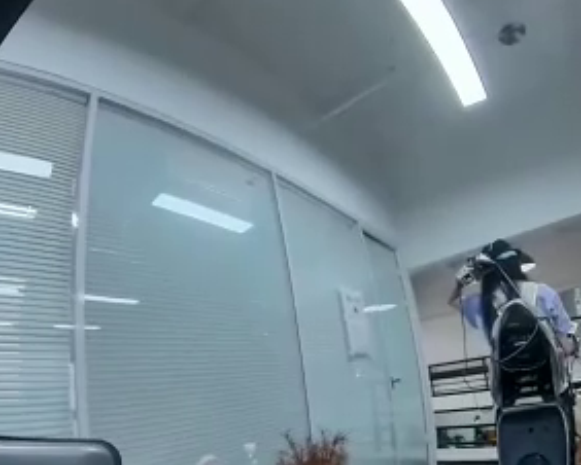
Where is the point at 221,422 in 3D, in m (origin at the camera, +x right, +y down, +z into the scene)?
(-0.234, 0.690, 0.972)

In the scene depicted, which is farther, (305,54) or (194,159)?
(305,54)

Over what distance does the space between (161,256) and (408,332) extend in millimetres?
2557

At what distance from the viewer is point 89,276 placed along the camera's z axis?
84.2cm

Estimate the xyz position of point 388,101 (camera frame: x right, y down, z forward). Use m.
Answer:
(0.957, -1.279, 3.121)

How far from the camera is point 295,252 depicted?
1.799 m

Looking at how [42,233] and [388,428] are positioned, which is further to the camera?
[388,428]

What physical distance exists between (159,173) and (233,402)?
0.991 m

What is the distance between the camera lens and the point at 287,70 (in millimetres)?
2675

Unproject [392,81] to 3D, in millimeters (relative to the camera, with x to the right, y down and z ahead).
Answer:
(953, -1407, 2938)

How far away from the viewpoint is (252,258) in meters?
1.487

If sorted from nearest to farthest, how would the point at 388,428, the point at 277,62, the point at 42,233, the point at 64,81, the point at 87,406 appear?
the point at 87,406
the point at 42,233
the point at 64,81
the point at 388,428
the point at 277,62

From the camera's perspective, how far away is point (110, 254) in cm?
93.4

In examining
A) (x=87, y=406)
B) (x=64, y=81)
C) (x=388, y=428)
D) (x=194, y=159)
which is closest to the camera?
(x=87, y=406)

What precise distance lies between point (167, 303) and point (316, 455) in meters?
0.709

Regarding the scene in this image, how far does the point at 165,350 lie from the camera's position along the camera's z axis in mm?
933

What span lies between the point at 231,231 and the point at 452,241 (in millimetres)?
2564

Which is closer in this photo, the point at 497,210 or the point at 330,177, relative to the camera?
the point at 330,177

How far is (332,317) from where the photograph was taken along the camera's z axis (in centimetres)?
185.3

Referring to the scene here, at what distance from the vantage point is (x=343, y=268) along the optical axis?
2203 millimetres

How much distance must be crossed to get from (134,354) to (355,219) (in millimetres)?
2144

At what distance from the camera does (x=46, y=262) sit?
30.14 inches

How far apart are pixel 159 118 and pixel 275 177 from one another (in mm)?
774
